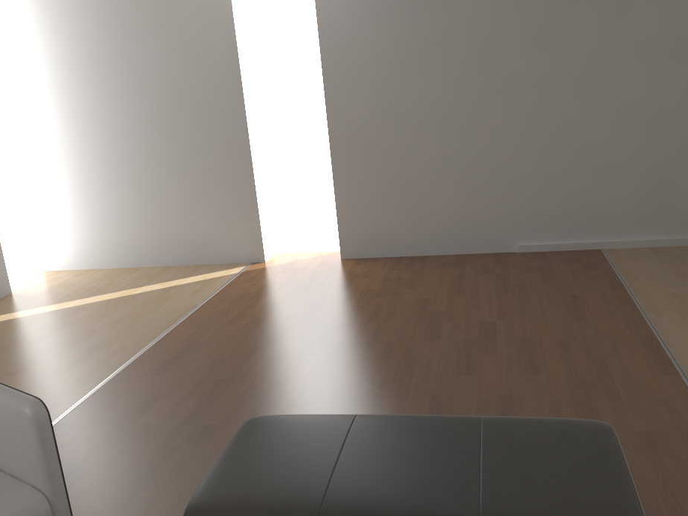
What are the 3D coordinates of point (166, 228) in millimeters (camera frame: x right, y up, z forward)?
(-1639, 273, 6119)

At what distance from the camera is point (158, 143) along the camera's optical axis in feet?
19.4

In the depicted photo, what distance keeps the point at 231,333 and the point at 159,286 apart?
152cm

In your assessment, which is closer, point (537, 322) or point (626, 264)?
point (537, 322)

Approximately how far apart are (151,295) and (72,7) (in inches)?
103

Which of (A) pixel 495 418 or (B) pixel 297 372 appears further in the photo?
(B) pixel 297 372

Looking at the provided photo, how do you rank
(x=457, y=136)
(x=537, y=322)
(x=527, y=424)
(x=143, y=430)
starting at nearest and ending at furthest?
1. (x=527, y=424)
2. (x=143, y=430)
3. (x=537, y=322)
4. (x=457, y=136)

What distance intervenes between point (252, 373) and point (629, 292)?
2462 millimetres

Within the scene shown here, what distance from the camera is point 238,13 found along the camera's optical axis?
220 inches

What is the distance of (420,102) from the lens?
5.35m

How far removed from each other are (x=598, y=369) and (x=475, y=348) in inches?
26.0

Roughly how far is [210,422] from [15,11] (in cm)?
461

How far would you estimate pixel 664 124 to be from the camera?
5.03 m

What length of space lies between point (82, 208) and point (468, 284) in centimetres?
371

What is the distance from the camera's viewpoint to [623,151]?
5.14 m

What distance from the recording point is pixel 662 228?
523cm

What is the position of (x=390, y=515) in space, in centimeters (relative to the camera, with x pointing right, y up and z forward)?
(13, -70, 181)

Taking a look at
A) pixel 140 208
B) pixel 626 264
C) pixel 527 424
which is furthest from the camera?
pixel 140 208

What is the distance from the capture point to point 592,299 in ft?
13.9

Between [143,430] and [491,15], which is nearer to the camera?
[143,430]

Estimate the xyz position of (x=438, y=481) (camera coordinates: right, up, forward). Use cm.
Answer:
(27, -64, 191)

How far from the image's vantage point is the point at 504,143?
5305 mm

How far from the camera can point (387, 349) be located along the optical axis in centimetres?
377
